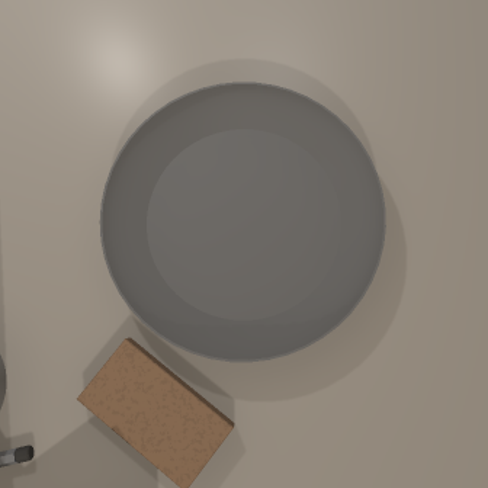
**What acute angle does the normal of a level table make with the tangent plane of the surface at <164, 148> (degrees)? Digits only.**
54

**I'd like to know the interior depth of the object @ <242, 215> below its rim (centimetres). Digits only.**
2.4

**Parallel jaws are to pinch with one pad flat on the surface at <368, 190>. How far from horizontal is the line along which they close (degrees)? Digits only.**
46

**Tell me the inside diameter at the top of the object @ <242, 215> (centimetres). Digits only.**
20.8

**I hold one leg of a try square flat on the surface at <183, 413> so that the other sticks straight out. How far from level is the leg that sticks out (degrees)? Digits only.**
90

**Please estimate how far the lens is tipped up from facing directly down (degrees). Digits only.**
9

